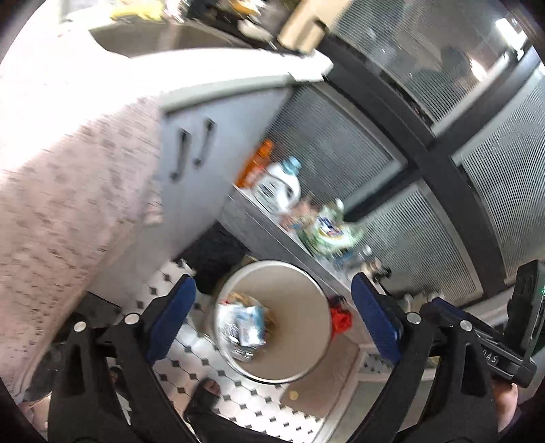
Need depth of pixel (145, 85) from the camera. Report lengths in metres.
0.161
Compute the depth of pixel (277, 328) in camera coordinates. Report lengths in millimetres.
528
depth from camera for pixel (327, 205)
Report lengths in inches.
31.6
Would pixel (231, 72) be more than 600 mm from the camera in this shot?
No
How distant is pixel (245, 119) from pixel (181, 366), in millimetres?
1010
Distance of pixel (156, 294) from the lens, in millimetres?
835
